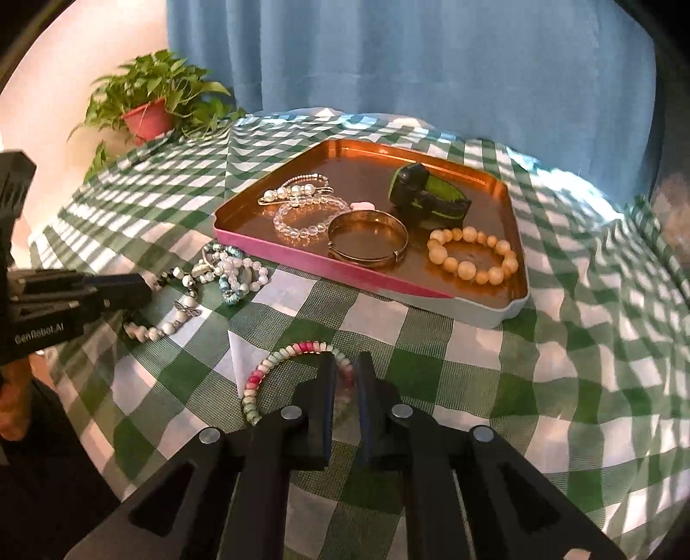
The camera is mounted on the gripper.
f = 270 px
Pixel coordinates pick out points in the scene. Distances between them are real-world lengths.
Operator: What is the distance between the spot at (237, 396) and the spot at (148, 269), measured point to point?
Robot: Just about 14.7 centimetres.
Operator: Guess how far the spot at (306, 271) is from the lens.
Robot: It's roughly 17.2 centimetres from the lens.
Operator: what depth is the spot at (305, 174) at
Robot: Depth: 29.0 centimetres.
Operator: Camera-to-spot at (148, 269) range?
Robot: Roughly 17.9 centimetres from the viewpoint.
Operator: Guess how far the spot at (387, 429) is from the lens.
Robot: It's roughly 7.1 centimetres from the lens.
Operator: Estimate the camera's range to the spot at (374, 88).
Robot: Somewhere near 43.2 centimetres.
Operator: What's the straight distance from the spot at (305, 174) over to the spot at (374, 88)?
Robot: Roughly 33.9 centimetres.
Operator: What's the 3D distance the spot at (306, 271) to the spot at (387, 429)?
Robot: Best guess: 12.1 centimetres.
